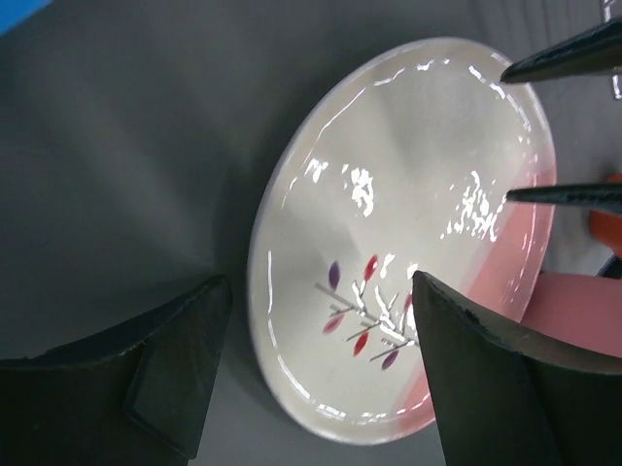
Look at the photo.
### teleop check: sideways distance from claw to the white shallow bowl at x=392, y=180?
right: 1.3 in

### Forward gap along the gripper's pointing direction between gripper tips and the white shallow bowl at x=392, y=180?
2.0 in

